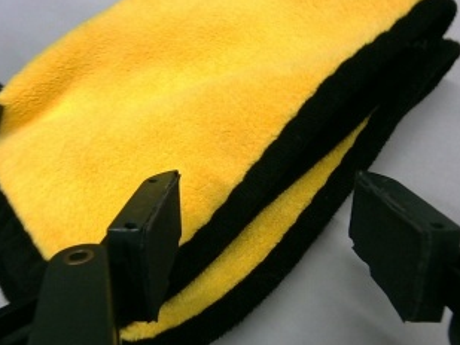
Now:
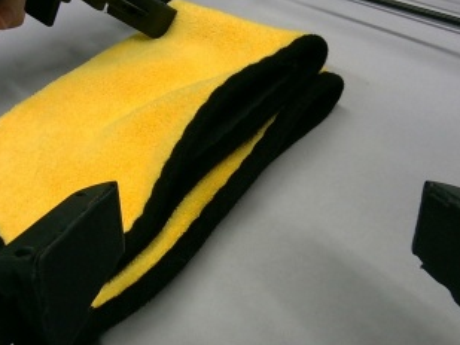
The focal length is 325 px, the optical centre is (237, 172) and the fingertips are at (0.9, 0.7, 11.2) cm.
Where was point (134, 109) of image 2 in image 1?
[193, 82]
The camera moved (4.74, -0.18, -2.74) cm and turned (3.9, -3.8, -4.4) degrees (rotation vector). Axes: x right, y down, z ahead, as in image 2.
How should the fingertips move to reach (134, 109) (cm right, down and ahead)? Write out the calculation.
Match in image 1: (193, 82)
Lens distortion: small
Corrected for the turn = (193, 82) rotated by (-3.9, 3.8, 4.4) degrees = (221, 104)
Shift in x = 221 − 134 = 87 px
Pixels from centre = 221 − 237 = -16 px
Depth = (focal length × move right − pixels from centre × move ahead) / shift = (325 × 4.74 − (-16) × (-2.74)) / 87 = (1540.5 − 43.84) / 87 = 1496.66 / 87 = 17.2 cm
Right of the camera = (x − centre x) × depth / focal length = (134 − 237) × 17.2 / 325 = -5.5 cm
Down from the camera = (y − centre y) × depth / focal length = (109 − 172) × 17.2 / 325 = -3.3 cm
From the fingertips = (right, down, depth) − fingertips = (-5.5, -3.3, 17.2) − (0.9, 0.7, 11.2) = (-6.4, -4.0, 6.0) cm
Between the fingers? no
